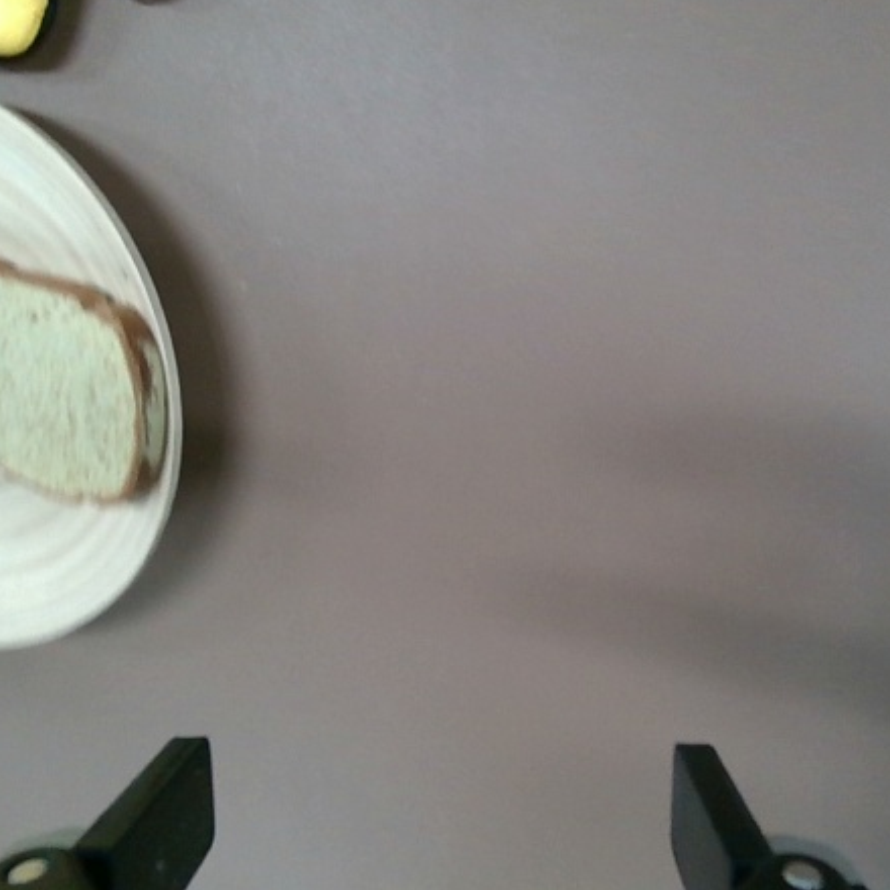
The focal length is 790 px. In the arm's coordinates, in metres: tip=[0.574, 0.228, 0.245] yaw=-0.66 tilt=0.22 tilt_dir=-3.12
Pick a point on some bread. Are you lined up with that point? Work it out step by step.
Bread: at (47, 369)
Where the gripper would land: (556, 472)
Offset right in the image ≈ -0.251 m
Offset up in the image ≈ 0.054 m
Image right, in the arm's axes = (cos(yaw), sin(yaw)) = (cos(-0.66), sin(-0.66)) = (0.790, -0.613)
Image up, in the arm's axes = (-sin(yaw), cos(yaw)) = (0.613, 0.790)
Move = offset right · image right + offset up · image up = -0.251 · (0.790, -0.613) + 0.054 · (0.613, 0.790) = (-0.165, 0.197) m
Goal = tip + move = (0.574, 0.228) + (-0.165, 0.197) = (0.409, 0.425) m
Length of the move = √((-0.165)² + 0.197²) = 0.257 m
Lined up (within 0.02 m)? 0.257 ≥ 0.02, so no
